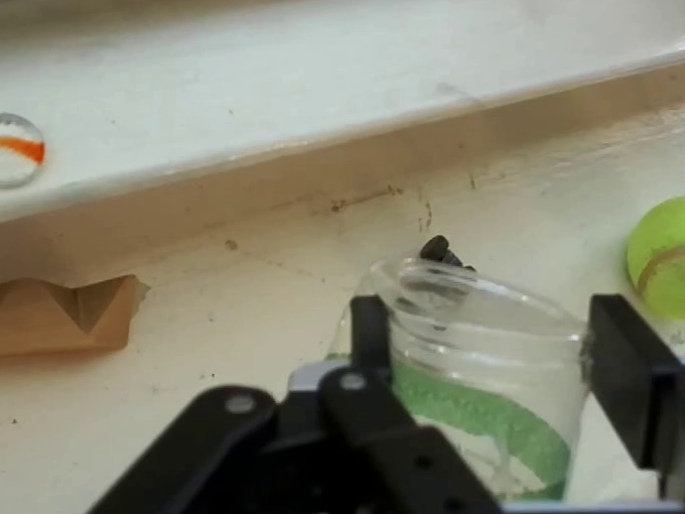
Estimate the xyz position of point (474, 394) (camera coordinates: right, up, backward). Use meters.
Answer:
(0.029, -0.030, -0.159)

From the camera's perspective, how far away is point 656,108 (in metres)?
0.430

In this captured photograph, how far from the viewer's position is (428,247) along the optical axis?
318 millimetres

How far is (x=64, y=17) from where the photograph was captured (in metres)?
0.200

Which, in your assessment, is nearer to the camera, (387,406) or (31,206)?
(387,406)

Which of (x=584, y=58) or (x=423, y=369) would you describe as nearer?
(x=423, y=369)

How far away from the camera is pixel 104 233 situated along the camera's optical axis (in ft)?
0.860

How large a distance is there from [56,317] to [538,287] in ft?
0.718

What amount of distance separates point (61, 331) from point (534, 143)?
0.812ft

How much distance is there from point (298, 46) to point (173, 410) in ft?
0.430

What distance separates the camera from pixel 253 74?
0.730ft

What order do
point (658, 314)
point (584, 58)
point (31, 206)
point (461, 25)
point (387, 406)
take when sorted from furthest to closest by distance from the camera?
point (658, 314) > point (584, 58) > point (461, 25) > point (31, 206) > point (387, 406)

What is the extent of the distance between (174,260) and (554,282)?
0.186 meters

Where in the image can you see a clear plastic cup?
[486, 399]

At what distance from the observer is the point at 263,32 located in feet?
0.748

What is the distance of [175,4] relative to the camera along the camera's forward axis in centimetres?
21.6

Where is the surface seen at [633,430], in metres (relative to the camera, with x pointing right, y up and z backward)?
(0.055, -0.033, -0.140)

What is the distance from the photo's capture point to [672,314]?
36.0cm
